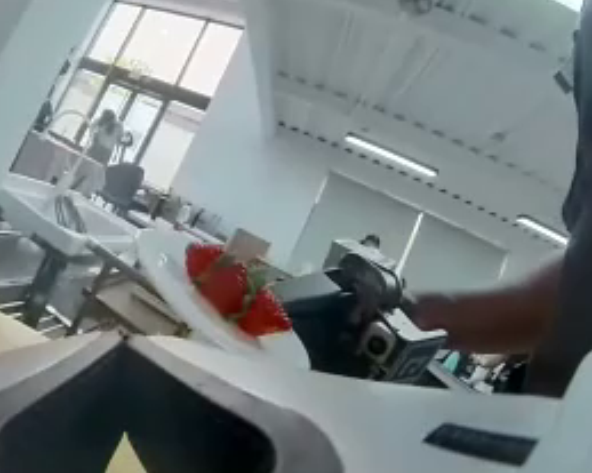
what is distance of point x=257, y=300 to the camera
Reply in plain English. Point x=257, y=300 lies at roughly 24.4 cm from the camera.
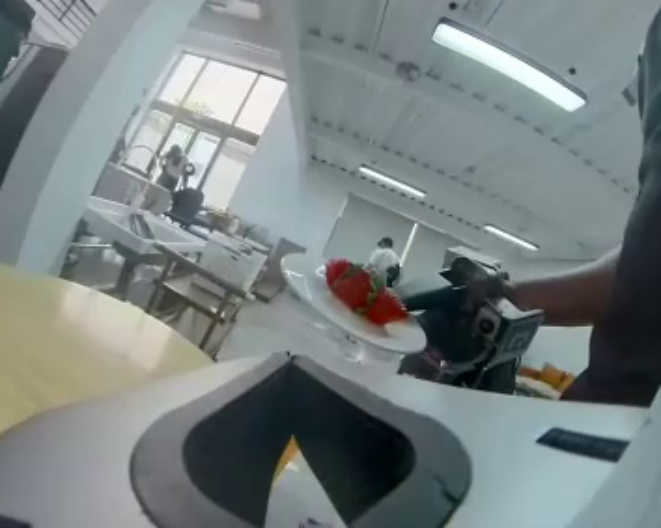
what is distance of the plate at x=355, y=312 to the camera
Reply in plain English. The plate at x=355, y=312 lies at roughly 25.4 cm from the camera.
